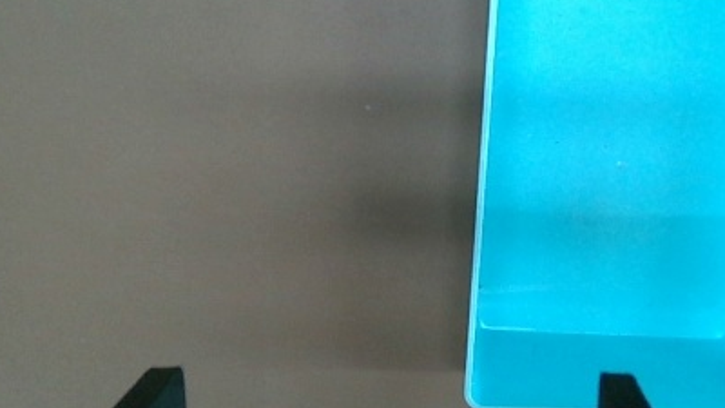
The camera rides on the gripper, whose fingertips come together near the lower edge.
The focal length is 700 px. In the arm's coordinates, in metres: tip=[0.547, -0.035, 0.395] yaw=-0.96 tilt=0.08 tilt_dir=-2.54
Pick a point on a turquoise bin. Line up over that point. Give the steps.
Turquoise bin: pixel (671, 100)
Going straight down, the gripper lands at: (426, 111)
Error right in the image ~ 0.193 m
Error up in the image ~ 0.005 m
Image right, in the arm's axes = (cos(yaw), sin(yaw)) = (cos(-0.96), sin(-0.96)) = (0.574, -0.819)
Image up, in the arm's axes = (-sin(yaw), cos(yaw)) = (0.819, 0.574)
Move = error right * image right + error up * image up = 0.193 * (0.574, -0.819) + 0.005 * (0.819, 0.574) = (0.115, -0.155) m
Target = tip + move = (0.547, -0.035) + (0.115, -0.155) = (0.662, -0.190) m
Distance to move = sqrt(0.115**2 + (-0.155)**2) = 0.193 m
Lined up before moving (within 0.02 m)? 0.193 >= 0.02, so no
